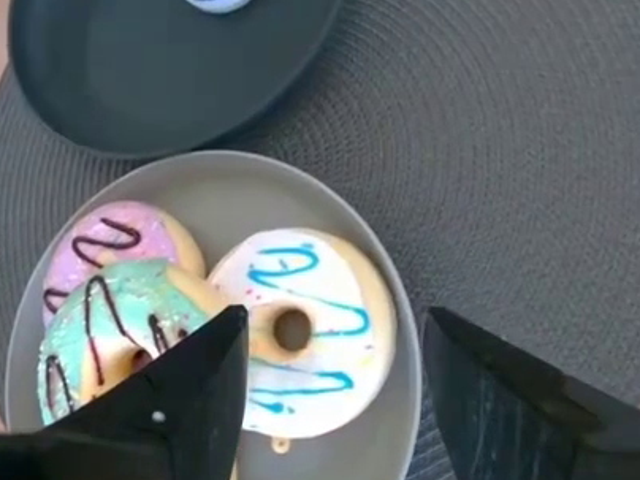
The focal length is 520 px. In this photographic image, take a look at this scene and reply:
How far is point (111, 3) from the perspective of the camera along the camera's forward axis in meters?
0.294

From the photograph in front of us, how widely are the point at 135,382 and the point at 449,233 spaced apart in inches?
6.83

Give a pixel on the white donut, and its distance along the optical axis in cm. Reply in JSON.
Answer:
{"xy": [297, 336], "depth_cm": 20.1}

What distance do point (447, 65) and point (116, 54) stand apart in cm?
18.0

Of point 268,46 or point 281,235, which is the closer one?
point 281,235

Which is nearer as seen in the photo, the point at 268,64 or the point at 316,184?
the point at 316,184

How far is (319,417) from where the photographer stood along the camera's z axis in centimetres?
18.6

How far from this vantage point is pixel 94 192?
0.278 meters

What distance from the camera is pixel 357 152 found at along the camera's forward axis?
9.44 inches

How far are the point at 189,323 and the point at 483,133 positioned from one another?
147 millimetres

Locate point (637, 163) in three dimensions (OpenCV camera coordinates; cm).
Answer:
(12.4, -3.0, 20.8)

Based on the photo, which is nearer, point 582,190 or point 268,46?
point 582,190

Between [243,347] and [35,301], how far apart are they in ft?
0.636

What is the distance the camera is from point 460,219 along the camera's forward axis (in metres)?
0.222

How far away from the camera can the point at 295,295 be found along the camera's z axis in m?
0.198

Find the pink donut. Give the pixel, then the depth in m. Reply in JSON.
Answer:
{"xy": [124, 241], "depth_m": 0.220}

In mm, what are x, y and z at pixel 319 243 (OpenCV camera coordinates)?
(-1, 1, 201)

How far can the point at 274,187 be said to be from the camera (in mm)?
233

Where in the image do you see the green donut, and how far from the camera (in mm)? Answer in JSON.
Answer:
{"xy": [124, 338], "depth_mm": 180}

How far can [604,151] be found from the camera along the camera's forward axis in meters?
0.212
